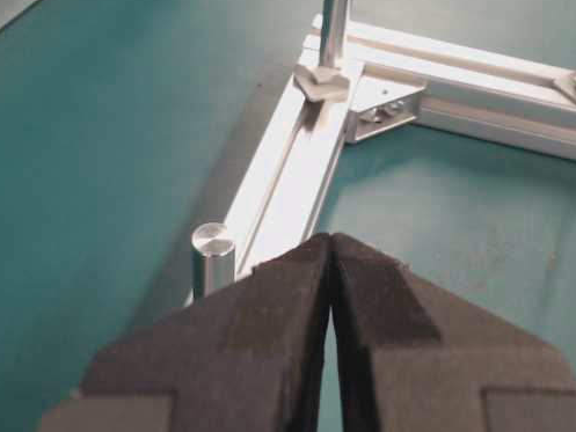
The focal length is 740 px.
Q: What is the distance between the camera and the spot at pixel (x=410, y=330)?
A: 8.4 cm
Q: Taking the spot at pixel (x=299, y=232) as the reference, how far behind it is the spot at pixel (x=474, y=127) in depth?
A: 8.1 cm
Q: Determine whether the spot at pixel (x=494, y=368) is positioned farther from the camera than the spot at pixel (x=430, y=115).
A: no
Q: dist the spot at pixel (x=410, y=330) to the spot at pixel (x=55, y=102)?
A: 31.3 cm
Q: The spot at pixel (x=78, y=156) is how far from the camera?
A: 33.6 cm
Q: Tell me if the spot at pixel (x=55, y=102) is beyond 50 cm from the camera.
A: no
